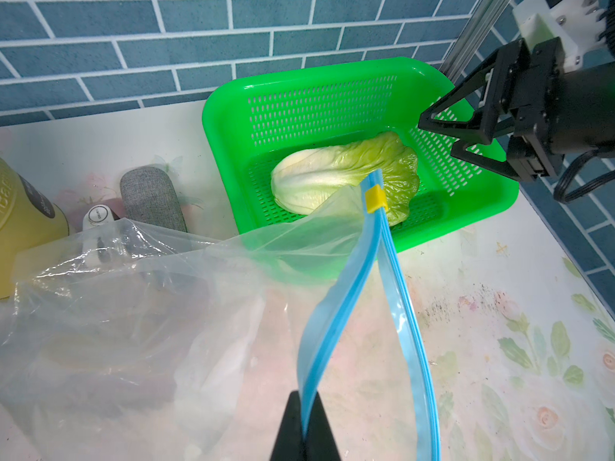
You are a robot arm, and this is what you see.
What distance separates the spot at column 467, row 28 from the camera?
[1] 34.8cm
[2] 55.4cm
=> [2]
What distance separates the spot at column 467, row 333 from the camera?
[1] 84.3cm
[2] 35.4cm
[3] 54.6cm
=> [2]
What distance separates the spot at column 327, row 173 from the camera?
[1] 34.6cm
[2] 60.9cm
=> [1]
What distance separates the spot at column 548, row 159 from the camera?
[1] 43.4cm
[2] 20.6cm
=> [2]
What distance separates the spot at column 165, row 162 from the camera?
[1] 38.5cm
[2] 54.0cm
=> [1]
What distance separates the spot at column 547, row 199 from the camera?
[1] 99.9cm
[2] 51.1cm
[3] 195.4cm
=> [2]
